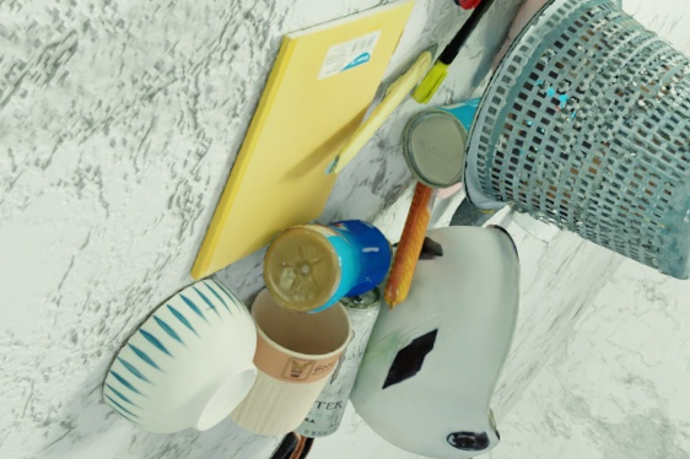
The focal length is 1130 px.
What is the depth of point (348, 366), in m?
0.977
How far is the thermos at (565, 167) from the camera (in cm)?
148.7
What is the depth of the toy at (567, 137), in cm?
122.7
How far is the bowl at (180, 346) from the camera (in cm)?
80.7
